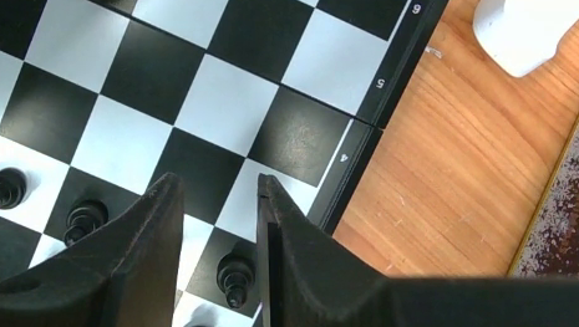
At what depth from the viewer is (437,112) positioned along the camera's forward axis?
236mm

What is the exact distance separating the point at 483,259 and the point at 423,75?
0.089 m

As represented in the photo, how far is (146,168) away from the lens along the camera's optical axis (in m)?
0.211

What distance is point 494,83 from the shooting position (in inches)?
9.26

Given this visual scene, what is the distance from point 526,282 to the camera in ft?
0.120

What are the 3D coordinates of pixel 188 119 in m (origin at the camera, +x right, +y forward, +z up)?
(-0.040, 0.208, 0.017)

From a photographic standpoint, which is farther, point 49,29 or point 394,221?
point 394,221

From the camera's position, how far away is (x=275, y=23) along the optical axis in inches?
7.99

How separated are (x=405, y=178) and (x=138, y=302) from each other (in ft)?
0.566

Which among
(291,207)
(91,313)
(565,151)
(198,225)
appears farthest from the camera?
(565,151)

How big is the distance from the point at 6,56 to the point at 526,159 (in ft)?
0.727

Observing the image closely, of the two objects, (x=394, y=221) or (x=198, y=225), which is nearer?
(x=198, y=225)

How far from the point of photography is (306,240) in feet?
0.320

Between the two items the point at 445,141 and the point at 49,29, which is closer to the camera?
the point at 49,29

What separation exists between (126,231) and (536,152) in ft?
0.660

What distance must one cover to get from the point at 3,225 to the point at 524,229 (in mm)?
225

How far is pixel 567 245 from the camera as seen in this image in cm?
22.6

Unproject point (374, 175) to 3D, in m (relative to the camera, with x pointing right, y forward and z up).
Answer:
(0.036, 0.239, -0.005)

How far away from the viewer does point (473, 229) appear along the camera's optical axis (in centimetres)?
25.1

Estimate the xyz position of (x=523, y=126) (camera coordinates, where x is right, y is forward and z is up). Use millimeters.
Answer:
(101, 241, 17)

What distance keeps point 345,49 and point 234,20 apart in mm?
44

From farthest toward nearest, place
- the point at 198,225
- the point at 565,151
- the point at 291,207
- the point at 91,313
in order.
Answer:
the point at 565,151
the point at 198,225
the point at 291,207
the point at 91,313

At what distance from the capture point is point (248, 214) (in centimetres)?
22.1
